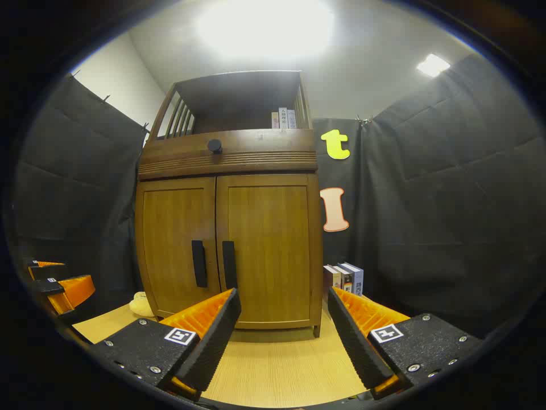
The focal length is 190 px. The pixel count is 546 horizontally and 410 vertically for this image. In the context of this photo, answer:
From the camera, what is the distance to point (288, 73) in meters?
0.569

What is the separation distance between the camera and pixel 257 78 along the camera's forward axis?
604mm

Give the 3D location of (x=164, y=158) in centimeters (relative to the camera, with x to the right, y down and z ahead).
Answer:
(-34.2, -16.7, 48.1)

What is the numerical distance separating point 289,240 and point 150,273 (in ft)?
1.473

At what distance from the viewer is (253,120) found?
2.809ft

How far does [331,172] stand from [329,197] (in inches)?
7.32

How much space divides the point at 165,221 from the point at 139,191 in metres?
0.159

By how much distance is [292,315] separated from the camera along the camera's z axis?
1.462 ft

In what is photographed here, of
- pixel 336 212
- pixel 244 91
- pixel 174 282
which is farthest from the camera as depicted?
pixel 336 212

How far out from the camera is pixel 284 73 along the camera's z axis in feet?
1.881

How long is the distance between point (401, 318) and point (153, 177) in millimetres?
625

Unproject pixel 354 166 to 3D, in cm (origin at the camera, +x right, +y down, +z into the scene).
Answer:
(52.3, -28.5, 107.0)

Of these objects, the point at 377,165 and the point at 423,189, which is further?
the point at 377,165

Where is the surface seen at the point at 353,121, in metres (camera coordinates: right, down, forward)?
(0.554, -0.675, 1.068)

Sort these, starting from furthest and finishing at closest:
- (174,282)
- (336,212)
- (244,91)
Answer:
(336,212) > (244,91) > (174,282)

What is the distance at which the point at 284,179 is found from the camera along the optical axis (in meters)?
0.478

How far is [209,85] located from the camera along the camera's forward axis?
0.625 m

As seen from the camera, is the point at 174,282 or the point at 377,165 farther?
the point at 377,165

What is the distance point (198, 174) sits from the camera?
479 millimetres

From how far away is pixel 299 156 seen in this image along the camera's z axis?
486 millimetres

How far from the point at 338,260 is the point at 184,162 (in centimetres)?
104.3

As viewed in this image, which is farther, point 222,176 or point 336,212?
point 336,212

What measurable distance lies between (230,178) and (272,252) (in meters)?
0.247
